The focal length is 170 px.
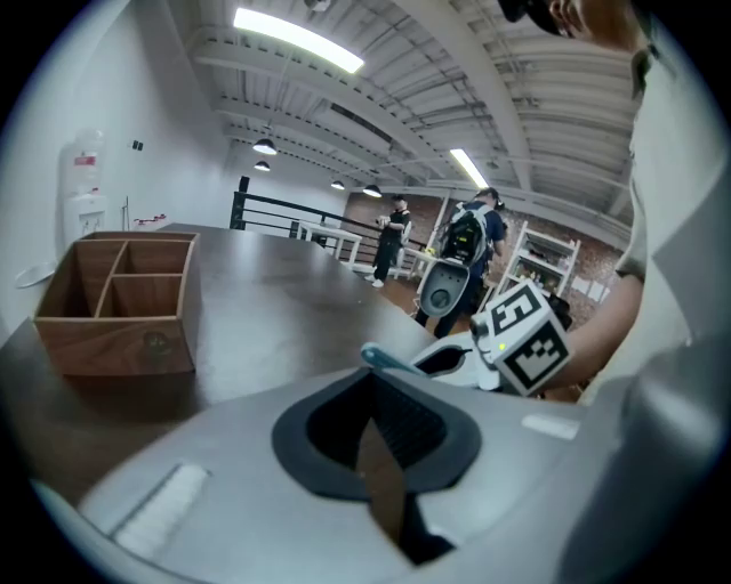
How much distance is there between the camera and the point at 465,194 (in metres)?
3.48

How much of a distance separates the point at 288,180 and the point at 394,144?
3618 millimetres

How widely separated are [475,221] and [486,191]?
44.0 centimetres

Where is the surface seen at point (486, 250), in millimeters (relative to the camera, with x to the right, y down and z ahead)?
(913, -282, 1141)

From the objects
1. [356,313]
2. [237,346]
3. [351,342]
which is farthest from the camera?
[356,313]

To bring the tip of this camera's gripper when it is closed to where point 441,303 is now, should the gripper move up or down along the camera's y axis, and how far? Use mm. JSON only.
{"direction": "down", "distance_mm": 76}

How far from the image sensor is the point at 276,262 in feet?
1.56

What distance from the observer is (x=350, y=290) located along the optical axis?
454 millimetres

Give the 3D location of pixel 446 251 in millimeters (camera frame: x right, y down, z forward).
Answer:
(644, -290, 1297)

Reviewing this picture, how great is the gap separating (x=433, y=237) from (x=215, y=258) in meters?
4.46

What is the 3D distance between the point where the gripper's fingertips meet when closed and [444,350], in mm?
124

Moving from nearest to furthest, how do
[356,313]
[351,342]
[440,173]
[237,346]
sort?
[237,346] → [351,342] → [356,313] → [440,173]

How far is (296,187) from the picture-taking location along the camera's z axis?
501.4cm

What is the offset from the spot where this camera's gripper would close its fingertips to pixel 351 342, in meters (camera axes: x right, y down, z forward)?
(-0.031, 0.033, 0.150)

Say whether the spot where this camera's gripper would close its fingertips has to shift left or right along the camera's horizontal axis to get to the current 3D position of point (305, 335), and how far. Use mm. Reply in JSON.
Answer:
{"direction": "left", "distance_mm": 97}

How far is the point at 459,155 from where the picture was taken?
6.346ft

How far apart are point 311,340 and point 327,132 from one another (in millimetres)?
4688

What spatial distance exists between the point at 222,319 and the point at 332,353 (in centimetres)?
16.7

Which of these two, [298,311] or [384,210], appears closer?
[298,311]

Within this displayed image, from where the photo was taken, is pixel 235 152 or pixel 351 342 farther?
pixel 235 152

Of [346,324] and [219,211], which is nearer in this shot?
[346,324]

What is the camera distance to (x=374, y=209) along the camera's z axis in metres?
5.20

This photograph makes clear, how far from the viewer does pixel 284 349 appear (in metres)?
0.20

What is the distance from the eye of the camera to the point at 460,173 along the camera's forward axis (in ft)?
10.36

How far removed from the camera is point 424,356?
0.21m

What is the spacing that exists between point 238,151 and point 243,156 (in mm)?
265

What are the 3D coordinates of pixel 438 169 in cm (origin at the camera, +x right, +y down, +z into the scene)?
(157.4, -258.7, 316.6)
